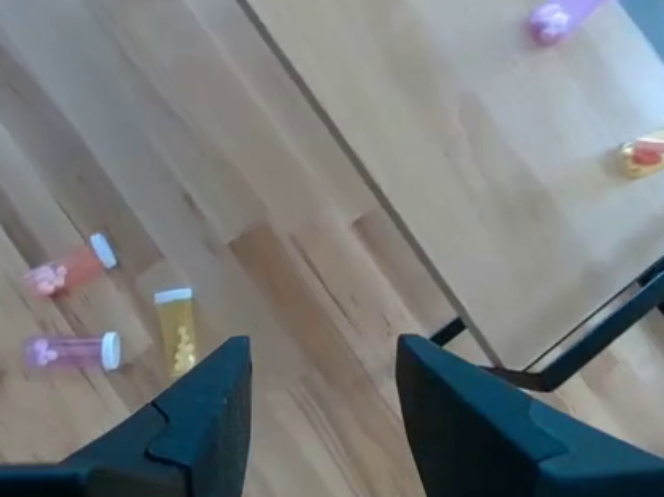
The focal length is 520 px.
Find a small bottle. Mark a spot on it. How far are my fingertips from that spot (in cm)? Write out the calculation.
Where the fingertips would meet: pixel (334, 354), depth ≈ 10.9 cm
Small bottle: pixel (71, 271), depth ≈ 39.3 cm
Ahead = object depth − fingertip depth = 39.3 − 10.9 = 28.4 cm
Right of the fingertips ≈ -17.2 cm
Down from the fingertips ≈ -1.4 cm
Straight-line distance = √(ahead² + right² + down²) = √(28.4² + (-17.2)² + (-1.4)²) = 33.2 cm
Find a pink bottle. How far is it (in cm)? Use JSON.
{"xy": [558, 16], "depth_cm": 28.3}
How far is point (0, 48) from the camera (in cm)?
40.8
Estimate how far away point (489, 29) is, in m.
0.30
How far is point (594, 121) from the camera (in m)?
0.30
